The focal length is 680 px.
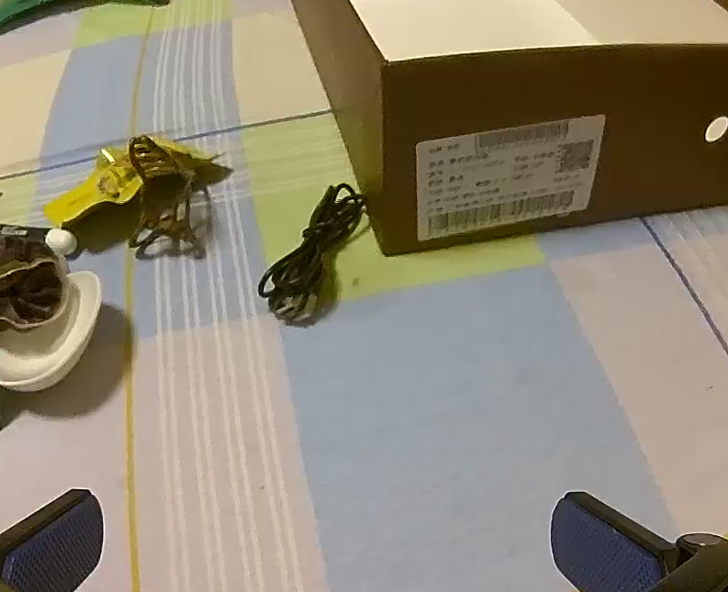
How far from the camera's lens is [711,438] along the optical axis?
284mm

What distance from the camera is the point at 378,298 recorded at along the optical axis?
0.346m

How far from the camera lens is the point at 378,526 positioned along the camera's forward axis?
262 millimetres

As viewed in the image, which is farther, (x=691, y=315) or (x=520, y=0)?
(x=520, y=0)

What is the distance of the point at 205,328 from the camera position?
333 mm

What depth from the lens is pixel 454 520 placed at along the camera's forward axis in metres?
0.263

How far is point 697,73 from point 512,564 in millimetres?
255

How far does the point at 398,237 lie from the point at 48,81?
13.80 inches

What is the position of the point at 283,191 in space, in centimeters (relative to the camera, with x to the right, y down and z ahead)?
(-4.8, -6.3, 40.6)

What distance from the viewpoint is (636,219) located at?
1.265ft

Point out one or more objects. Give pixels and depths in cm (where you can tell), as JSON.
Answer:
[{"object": "brown cardboard box", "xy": [567, 138], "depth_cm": 32.8}, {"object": "yellow snack pouch", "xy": [95, 187], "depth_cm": 40.3}, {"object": "brown hair clip", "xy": [165, 210], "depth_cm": 38.6}, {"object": "white dish", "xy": [53, 340], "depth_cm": 31.5}, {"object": "black cable", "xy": [317, 262]}]

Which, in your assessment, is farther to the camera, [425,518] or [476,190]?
[476,190]

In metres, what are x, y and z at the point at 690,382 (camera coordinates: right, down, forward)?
(0.159, 0.040, 0.306)

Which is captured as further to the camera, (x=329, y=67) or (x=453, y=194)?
(x=329, y=67)

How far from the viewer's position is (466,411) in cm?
29.9

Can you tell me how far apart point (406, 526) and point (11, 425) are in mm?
189

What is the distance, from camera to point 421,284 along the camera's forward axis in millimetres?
352

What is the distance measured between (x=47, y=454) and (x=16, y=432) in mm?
23
